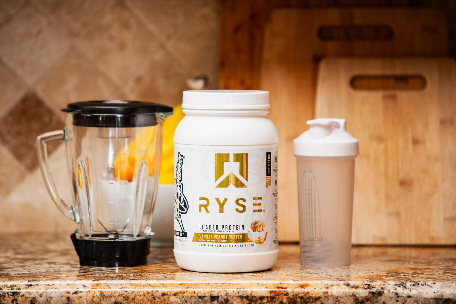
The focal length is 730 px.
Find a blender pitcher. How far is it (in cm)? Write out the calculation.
Pixel: (109, 176)
Endpoints: (109, 100), (109, 265)
Size in pixels = 265 - 100 = 165 px
Real size ≈ 23.8 cm
Depth = focal length · real size / size in pixels = 730 · 23.8 / 165 = 105.3 cm
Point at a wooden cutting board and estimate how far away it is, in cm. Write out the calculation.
Pixel: (322, 41)
Endpoints: (280, 238), (380, 8)
Size in pixels = √((380 - 280)² + (238 - 8)²) = 251 px
Real size ≈ 44.8 cm
Depth = focal length · real size / size in pixels = 730 · 44.8 / 251 = 130.3 cm
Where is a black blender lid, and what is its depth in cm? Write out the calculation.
Pixel: (115, 113)
Endpoints: (63, 111), (172, 111)
Size in pixels = 172 - 63 = 109 px
Real size ≈ 15.4 cm
Depth = focal length · real size / size in pixels = 730 · 15.4 / 109 = 103.1 cm
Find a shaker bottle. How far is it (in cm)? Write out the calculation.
Pixel: (326, 192)
Endpoints: (324, 264), (326, 119)
Size in pixels = √((326 - 324)² + (264 - 119)²) = 145 px
Real size ≈ 20.6 cm
Depth = focal length · real size / size in pixels = 730 · 20.6 / 145 = 103.7 cm
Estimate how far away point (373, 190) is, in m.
1.236
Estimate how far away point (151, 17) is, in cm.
138.4
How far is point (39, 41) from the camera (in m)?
1.378
